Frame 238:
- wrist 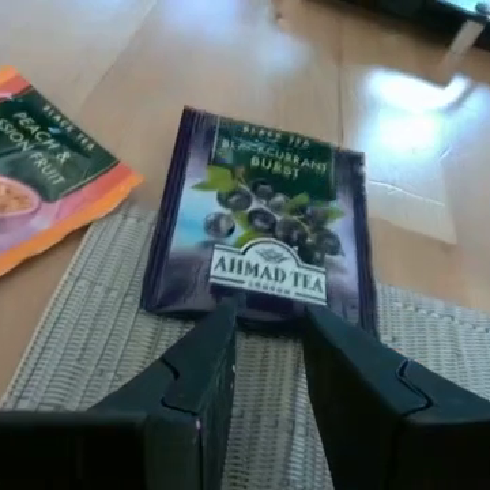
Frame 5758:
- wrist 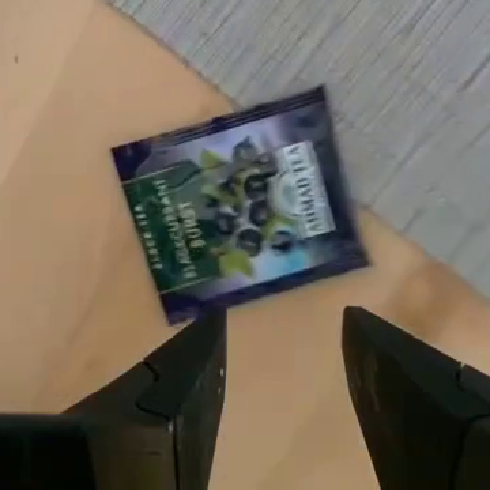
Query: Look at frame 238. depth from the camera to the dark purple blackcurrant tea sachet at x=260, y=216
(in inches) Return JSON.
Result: {"value_in": 5.1}
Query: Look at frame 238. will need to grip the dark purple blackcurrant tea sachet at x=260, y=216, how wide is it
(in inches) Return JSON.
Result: {"value_in": 2.5}
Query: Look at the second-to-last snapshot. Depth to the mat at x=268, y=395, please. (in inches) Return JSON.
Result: {"value_in": 4.1}
